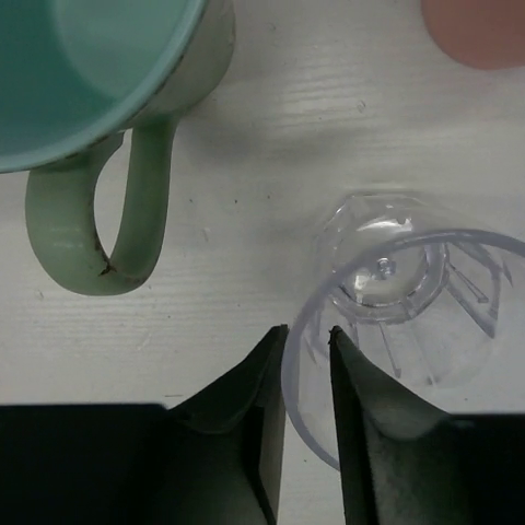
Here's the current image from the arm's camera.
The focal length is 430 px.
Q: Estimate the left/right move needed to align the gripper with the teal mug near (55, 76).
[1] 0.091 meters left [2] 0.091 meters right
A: 1
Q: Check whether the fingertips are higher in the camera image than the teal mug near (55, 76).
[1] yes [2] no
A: 2
